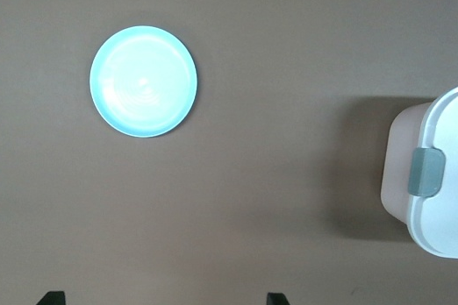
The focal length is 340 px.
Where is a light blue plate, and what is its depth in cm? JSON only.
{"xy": [144, 78], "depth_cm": 58.9}
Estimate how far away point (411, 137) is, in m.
0.491
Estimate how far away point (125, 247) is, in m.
0.653
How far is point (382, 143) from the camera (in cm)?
59.2
